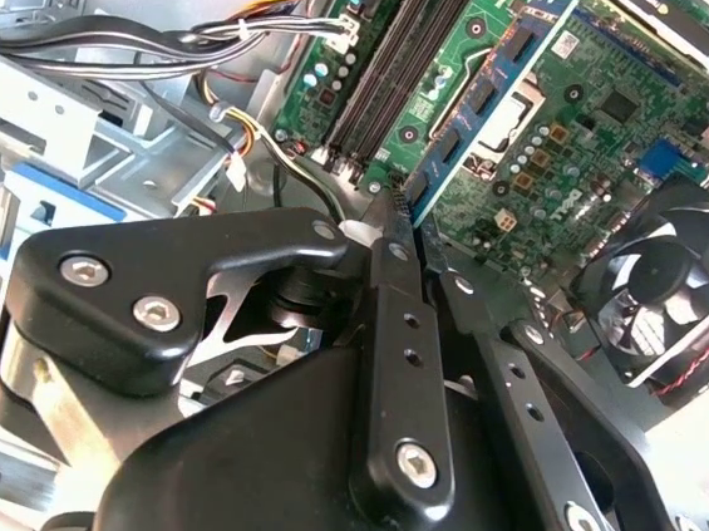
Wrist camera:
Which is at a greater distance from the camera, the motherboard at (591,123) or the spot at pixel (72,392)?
the motherboard at (591,123)
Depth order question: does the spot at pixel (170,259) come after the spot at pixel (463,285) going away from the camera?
no
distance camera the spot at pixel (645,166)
approx. 0.322 metres
